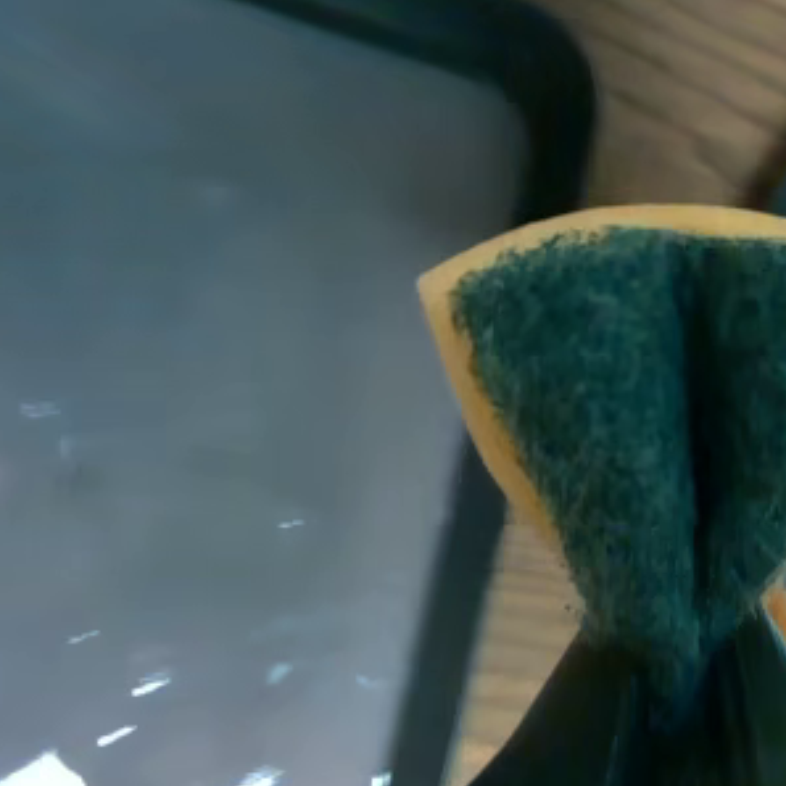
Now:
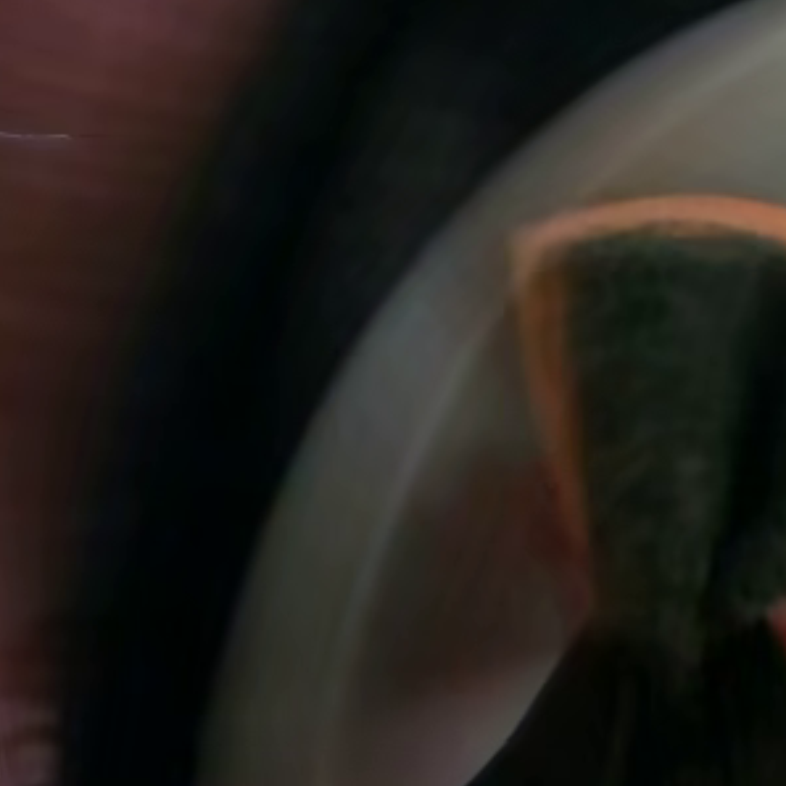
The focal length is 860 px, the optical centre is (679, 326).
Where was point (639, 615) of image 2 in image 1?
on the gripper
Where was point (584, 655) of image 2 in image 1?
on the gripper
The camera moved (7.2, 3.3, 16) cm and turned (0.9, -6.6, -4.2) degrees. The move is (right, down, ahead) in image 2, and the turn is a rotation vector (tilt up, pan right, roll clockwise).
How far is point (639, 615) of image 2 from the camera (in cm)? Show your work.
Match in image 1: it moves with the camera, so can't triangulate
Depth: about 8.3 cm
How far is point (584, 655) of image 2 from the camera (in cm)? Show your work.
Match in image 1: it moves with the camera, so can't triangulate
Depth: about 7.5 cm
